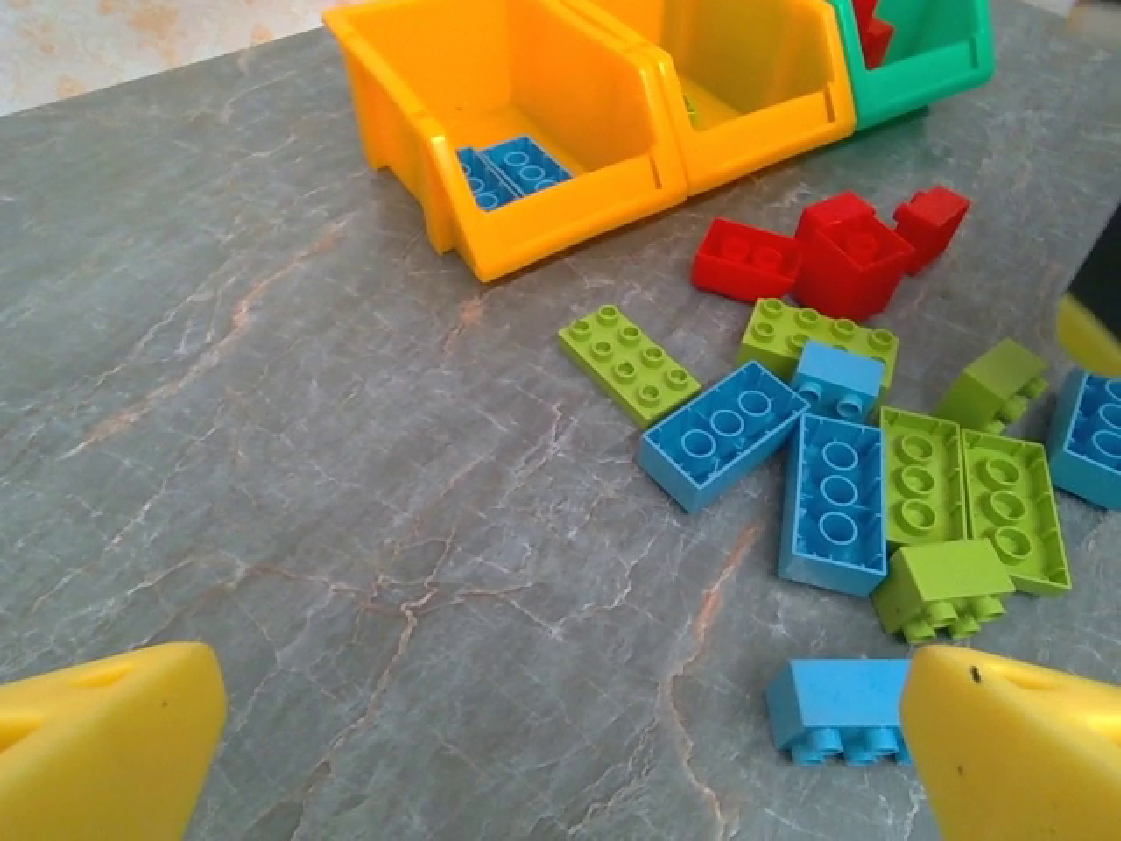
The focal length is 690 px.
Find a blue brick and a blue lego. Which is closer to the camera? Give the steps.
Blue brick: pixel (703, 447), depth ≈ 27.2 cm
Blue lego: pixel (831, 708), depth ≈ 19.7 cm
Depths: 19.7 < 27.2
Closer: blue lego
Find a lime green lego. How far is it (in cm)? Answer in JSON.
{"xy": [636, 372], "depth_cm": 30.0}
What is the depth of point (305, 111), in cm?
45.6
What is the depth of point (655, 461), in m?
0.268
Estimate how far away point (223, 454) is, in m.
0.289
